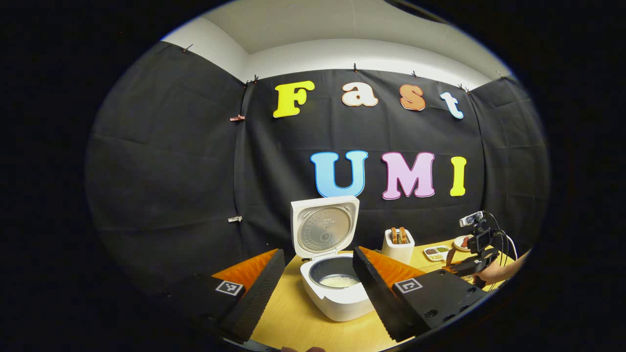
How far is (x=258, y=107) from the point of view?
0.981m

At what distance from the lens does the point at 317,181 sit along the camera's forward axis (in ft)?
2.993

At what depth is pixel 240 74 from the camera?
101.8 cm

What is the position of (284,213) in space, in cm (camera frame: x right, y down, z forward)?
(-17.7, 24.6, 92.9)

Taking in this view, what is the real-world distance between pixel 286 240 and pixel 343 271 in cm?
52.8

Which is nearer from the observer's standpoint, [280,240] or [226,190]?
[226,190]

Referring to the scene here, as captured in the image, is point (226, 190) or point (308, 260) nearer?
point (308, 260)

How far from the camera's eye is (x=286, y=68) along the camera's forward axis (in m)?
0.976

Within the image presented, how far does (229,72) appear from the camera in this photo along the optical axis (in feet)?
2.795

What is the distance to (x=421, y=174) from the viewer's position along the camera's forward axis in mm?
783

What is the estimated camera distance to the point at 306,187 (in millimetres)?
924

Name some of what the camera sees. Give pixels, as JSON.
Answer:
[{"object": "white rice cooker", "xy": [337, 298]}]

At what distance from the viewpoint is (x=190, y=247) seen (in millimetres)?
529

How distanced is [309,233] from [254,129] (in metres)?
0.849

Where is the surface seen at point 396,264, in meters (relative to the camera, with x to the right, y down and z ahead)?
(0.065, 0.076, 0.092)

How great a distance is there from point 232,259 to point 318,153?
945 millimetres

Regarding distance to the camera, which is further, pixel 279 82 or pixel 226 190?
pixel 279 82

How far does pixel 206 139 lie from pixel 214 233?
609 millimetres
